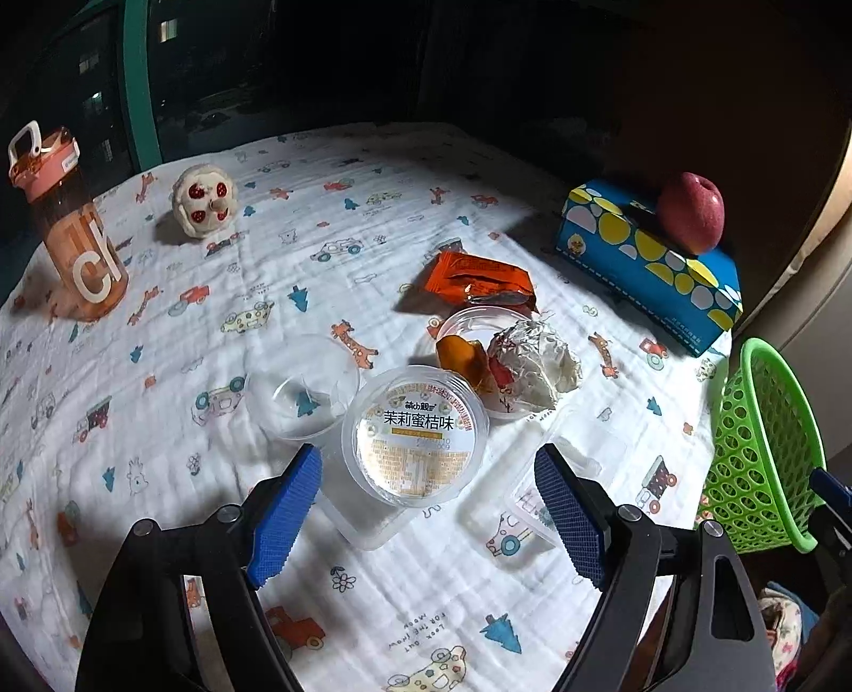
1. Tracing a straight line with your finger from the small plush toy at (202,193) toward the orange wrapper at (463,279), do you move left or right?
right
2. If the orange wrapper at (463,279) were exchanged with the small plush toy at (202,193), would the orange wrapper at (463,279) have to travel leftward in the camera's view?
yes
